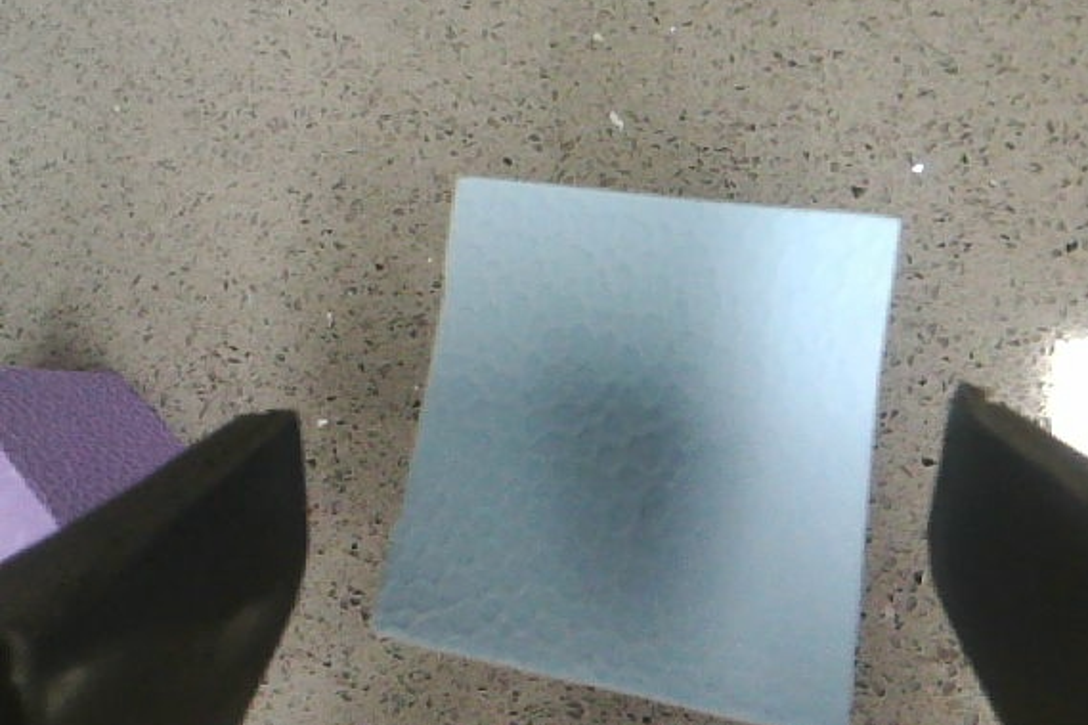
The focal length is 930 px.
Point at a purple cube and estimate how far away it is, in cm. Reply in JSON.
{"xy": [83, 439], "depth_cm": 23.1}
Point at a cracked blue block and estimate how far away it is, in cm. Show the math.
Pixel: (635, 519)
Edges: (611, 688), (660, 197)
Apparent size = sqrt((660 - 611)**2 + (688 - 197)**2) = 493 px
Real size ~ 5.9 cm
Distance from the camera = focal length * real size / apparent size = 930 * 5.9 / 493 = 11.1 cm
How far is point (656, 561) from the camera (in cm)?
11.2
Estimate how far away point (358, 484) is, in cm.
25.0
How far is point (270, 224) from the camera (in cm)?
27.0
